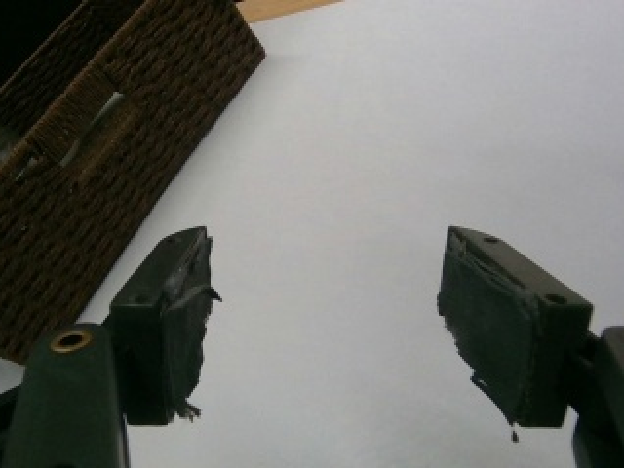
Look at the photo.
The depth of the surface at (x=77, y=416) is 5.3 cm.
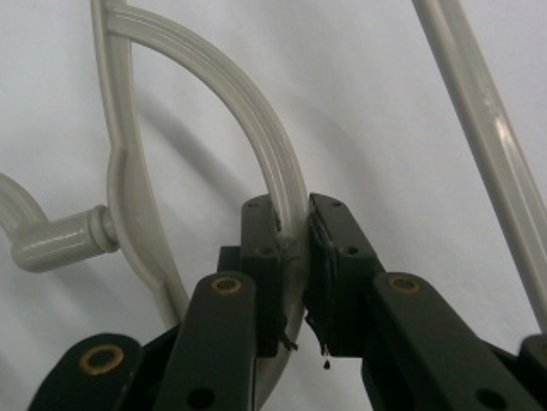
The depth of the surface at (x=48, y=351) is 13.6 cm.
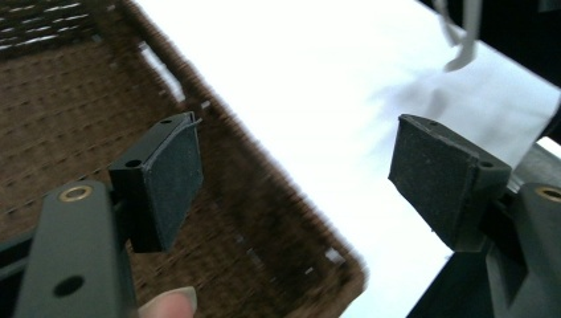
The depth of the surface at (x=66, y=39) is 30.9 cm.
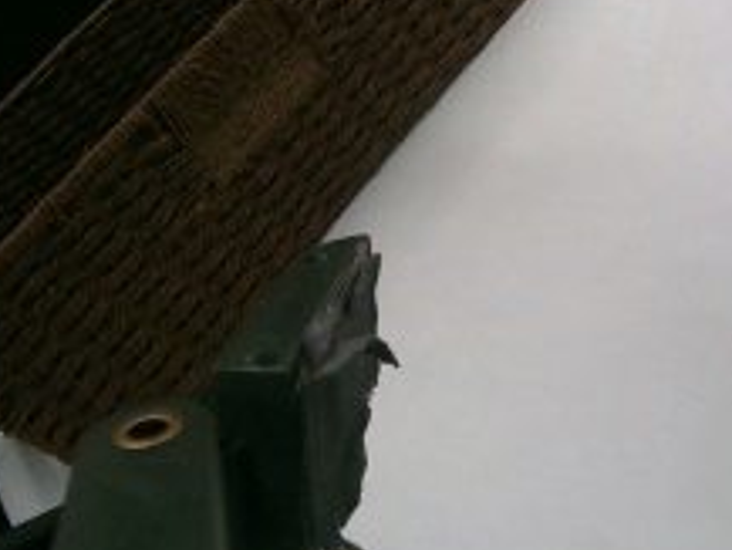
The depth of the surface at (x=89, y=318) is 36.6 cm.
